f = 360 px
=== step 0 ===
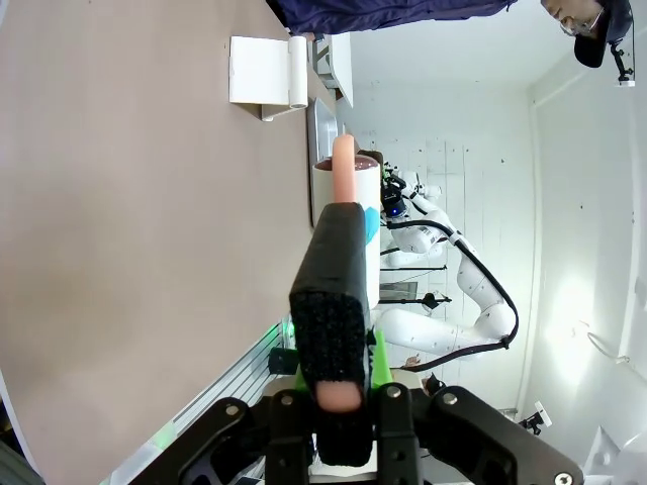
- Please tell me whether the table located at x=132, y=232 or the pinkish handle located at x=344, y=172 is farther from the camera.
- The table
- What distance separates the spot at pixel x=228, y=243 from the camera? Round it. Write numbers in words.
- Eighteen inches
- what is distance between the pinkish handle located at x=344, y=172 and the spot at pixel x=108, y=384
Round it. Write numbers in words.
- Ten inches
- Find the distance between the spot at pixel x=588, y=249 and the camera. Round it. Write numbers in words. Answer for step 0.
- Ninety-five inches
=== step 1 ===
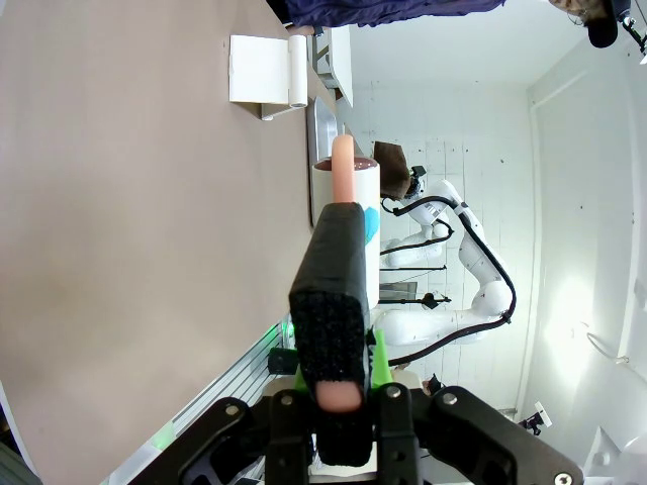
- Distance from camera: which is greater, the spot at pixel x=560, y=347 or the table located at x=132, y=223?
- The spot at pixel x=560, y=347
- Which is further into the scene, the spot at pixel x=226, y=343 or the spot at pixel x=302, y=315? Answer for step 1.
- The spot at pixel x=226, y=343
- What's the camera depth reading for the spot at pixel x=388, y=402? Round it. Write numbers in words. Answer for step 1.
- Four inches
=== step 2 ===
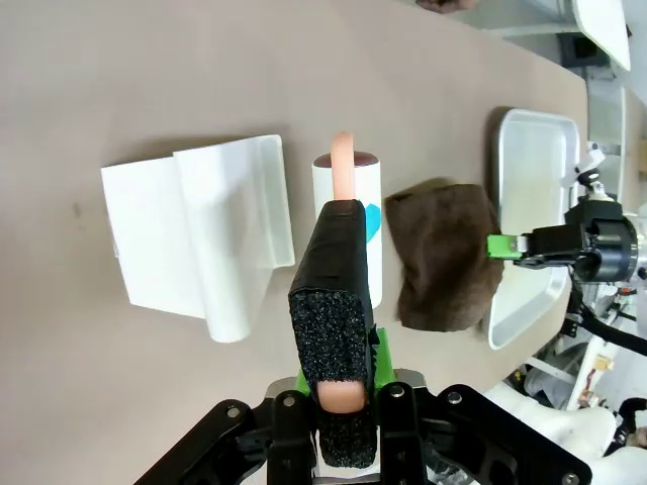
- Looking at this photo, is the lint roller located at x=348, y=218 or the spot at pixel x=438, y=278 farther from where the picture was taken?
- The spot at pixel x=438, y=278
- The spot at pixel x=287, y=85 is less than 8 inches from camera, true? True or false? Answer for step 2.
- False
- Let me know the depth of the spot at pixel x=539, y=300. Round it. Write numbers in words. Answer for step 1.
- One hundred thirty-seven inches
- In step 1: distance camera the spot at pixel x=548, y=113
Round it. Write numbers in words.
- One hundred fourteen inches
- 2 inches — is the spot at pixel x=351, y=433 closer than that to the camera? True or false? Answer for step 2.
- False
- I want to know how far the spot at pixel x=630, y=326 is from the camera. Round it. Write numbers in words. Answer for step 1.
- Seventy-two inches
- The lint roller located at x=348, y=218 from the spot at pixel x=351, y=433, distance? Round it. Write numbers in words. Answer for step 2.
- Three inches
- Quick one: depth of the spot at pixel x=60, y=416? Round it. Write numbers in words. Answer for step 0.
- Seven inches
